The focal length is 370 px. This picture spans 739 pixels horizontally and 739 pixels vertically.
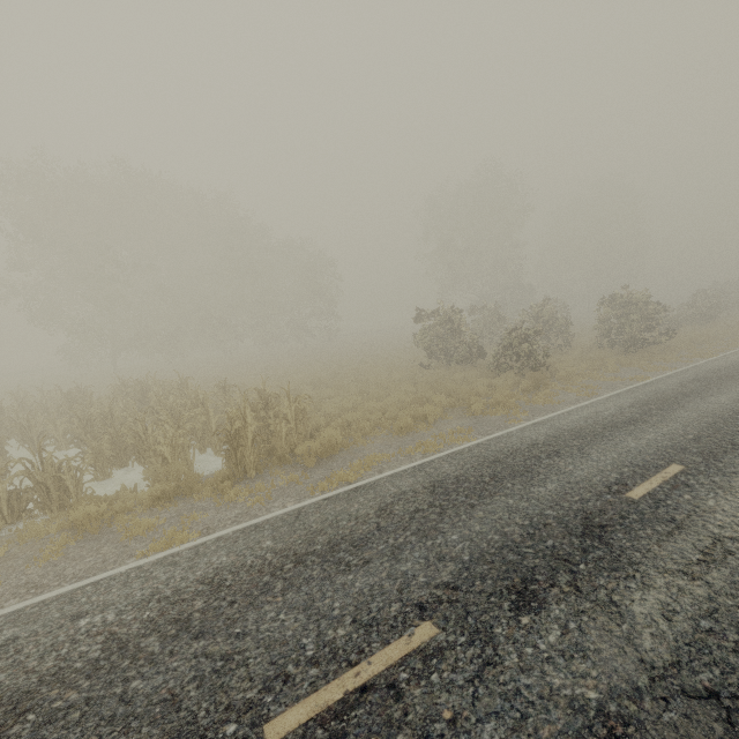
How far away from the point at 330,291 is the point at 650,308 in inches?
1147

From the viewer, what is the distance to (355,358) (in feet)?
92.4

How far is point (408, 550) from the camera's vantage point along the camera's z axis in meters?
5.12

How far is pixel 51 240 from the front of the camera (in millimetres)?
25234

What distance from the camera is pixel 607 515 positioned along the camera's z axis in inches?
214

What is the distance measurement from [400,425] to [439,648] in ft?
24.4

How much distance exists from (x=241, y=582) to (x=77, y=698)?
1760 millimetres

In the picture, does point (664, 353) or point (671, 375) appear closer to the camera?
point (671, 375)

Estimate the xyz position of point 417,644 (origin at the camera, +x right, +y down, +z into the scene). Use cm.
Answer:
(47, 272, 364)

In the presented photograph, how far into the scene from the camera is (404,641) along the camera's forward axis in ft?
12.1

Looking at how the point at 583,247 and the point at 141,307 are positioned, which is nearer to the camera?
the point at 141,307

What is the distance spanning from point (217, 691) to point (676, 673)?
4.04 m

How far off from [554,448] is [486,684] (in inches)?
231

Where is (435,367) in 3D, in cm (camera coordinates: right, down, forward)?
(346, -9, 1923)

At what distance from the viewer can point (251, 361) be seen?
3422 centimetres

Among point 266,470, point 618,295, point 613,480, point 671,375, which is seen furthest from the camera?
point 618,295

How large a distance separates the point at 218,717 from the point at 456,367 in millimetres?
17065

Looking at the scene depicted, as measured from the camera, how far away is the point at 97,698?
3.43 m

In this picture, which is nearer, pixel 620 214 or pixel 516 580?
pixel 516 580

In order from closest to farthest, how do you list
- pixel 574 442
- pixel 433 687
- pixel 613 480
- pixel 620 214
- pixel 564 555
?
pixel 433 687 → pixel 564 555 → pixel 613 480 → pixel 574 442 → pixel 620 214

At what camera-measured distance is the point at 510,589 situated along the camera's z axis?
13.9 feet

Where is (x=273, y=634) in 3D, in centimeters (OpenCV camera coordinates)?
(-103, 283, 394)
